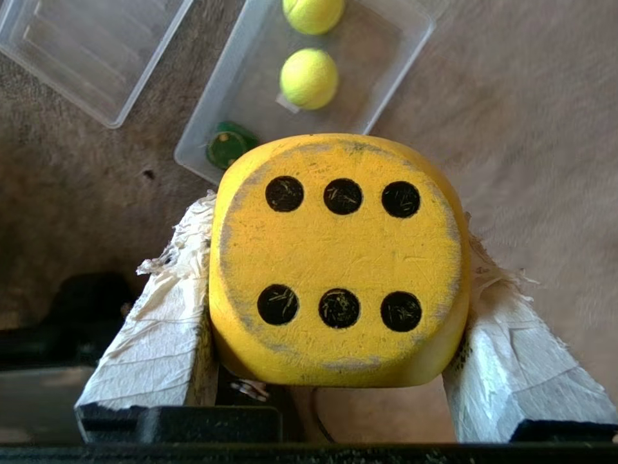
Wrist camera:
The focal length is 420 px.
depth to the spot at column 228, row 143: 495mm.
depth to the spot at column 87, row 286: 534mm.
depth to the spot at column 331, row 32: 497mm.
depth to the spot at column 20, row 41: 507mm.
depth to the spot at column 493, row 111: 533mm.
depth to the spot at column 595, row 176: 562mm.
